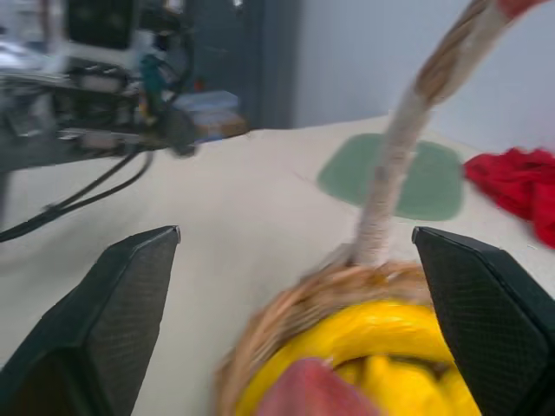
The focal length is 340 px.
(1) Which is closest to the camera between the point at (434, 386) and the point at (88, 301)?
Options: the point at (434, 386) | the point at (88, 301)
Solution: the point at (88, 301)
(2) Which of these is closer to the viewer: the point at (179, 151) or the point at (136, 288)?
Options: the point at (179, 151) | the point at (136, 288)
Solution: the point at (136, 288)
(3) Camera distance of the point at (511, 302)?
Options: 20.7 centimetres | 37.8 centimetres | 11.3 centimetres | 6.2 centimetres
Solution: 6.2 centimetres
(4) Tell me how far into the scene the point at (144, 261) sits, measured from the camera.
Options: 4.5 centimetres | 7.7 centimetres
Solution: 7.7 centimetres
